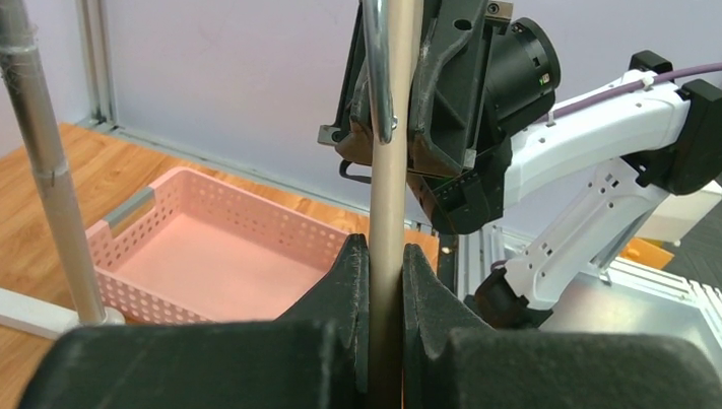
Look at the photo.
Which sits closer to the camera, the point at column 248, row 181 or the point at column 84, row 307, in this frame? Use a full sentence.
Looking at the point at column 248, row 181 and the point at column 84, row 307, the camera sits closer to the point at column 84, row 307.
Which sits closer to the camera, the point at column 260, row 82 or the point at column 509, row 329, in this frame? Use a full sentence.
Looking at the point at column 260, row 82 and the point at column 509, row 329, the camera sits closer to the point at column 509, row 329.
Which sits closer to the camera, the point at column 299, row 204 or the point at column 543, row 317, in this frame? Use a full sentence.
Looking at the point at column 299, row 204 and the point at column 543, row 317, the camera sits closer to the point at column 543, row 317.
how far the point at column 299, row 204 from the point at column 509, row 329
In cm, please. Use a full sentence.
Going straight from the point at column 299, row 204 to the point at column 509, row 329 covers 42.1 centimeters.
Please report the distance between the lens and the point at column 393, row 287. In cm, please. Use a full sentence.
The camera is separated from the point at column 393, row 287 by 11.9 centimeters.
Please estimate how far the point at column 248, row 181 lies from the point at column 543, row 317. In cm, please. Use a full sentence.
The point at column 248, row 181 and the point at column 543, row 317 sit about 54.0 centimeters from each other.
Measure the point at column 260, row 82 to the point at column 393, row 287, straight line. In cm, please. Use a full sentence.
Between the point at column 260, row 82 and the point at column 393, row 287, the distance is 74.1 centimeters.
